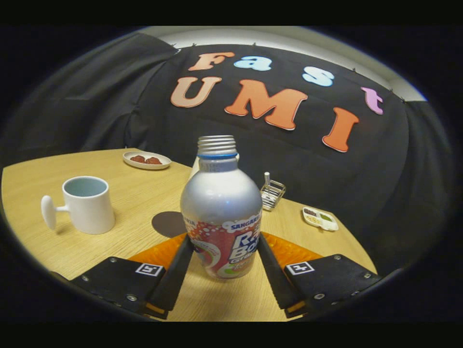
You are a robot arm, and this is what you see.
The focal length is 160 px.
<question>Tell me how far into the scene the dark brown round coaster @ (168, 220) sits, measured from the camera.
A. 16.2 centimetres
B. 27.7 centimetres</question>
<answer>B. 27.7 centimetres</answer>
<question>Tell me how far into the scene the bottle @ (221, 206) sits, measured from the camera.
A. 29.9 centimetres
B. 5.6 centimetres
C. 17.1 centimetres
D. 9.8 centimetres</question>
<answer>D. 9.8 centimetres</answer>
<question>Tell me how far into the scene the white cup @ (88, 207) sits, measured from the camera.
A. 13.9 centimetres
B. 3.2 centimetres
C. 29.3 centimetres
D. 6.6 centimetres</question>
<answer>A. 13.9 centimetres</answer>
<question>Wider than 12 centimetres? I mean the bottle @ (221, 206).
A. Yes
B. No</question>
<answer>B. No</answer>
